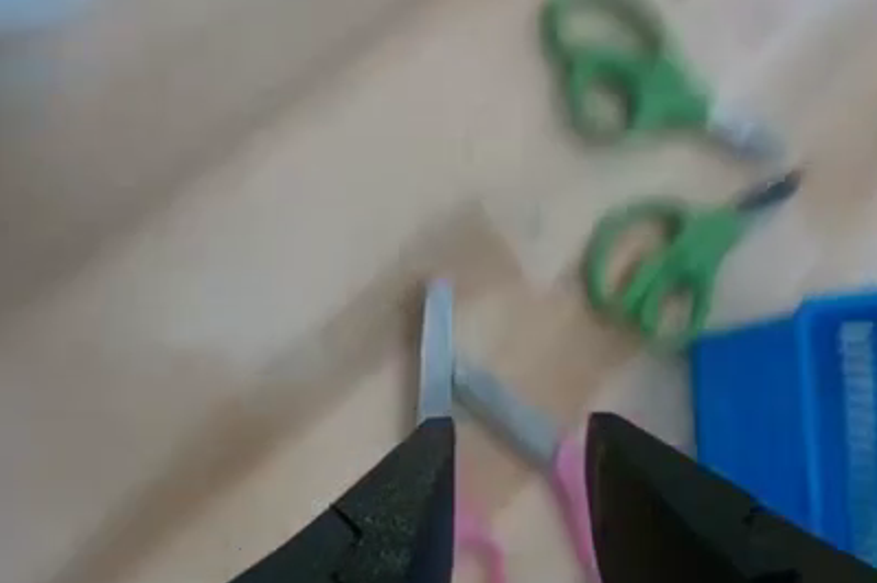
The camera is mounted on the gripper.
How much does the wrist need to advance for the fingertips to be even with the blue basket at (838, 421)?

179 mm

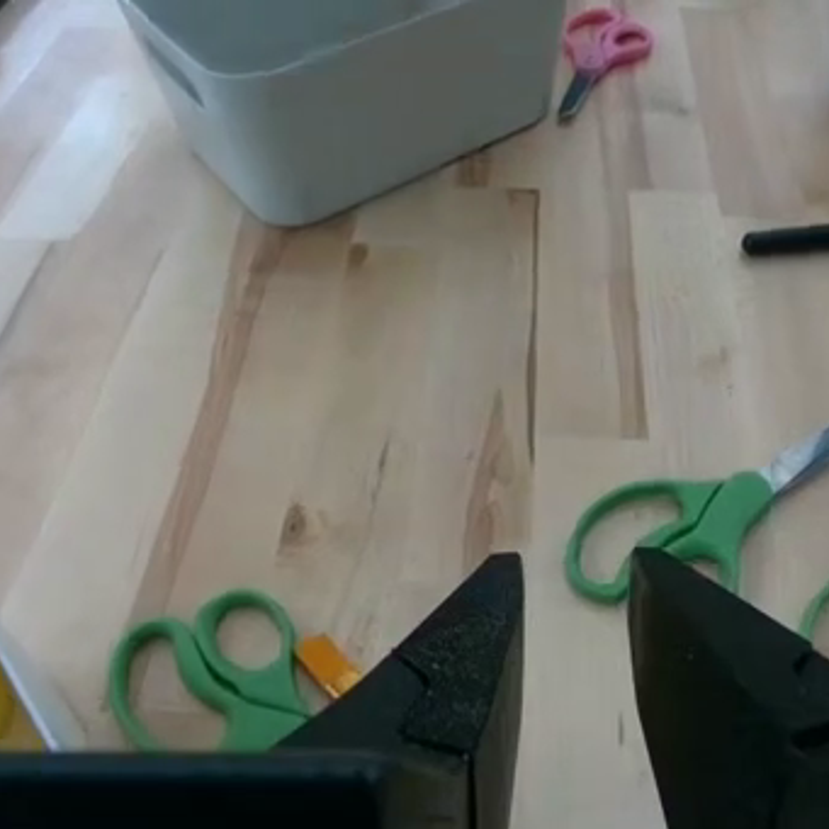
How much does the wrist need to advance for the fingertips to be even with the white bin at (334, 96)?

264 mm

